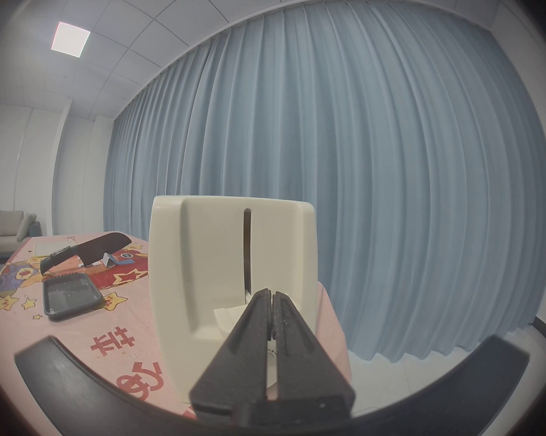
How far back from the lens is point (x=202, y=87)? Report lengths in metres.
roughly 1.055 m
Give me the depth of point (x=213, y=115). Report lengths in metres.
roughly 1.014 m
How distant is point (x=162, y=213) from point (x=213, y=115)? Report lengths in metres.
roughly 1.266 m
